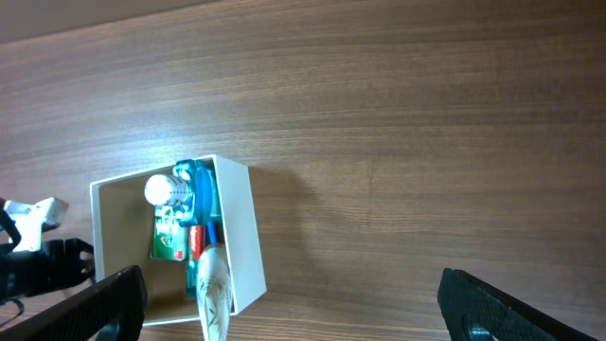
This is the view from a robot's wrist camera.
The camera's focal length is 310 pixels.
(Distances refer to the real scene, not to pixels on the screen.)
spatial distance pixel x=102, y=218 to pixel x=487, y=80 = 547 mm
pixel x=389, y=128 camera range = 429 mm
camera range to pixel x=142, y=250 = 467 mm
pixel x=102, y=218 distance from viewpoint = 407 mm
